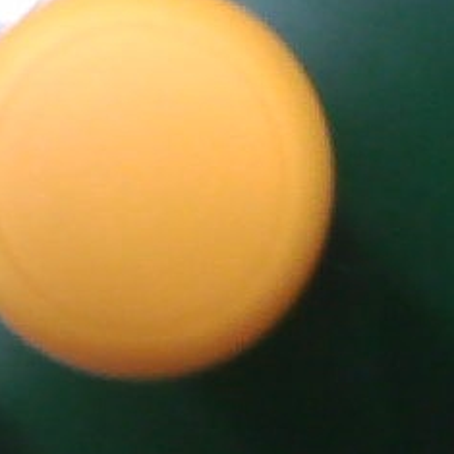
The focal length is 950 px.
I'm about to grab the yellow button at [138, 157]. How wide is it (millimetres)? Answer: 47 mm, roughly.
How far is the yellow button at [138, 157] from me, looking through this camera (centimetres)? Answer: About 10.9 cm.
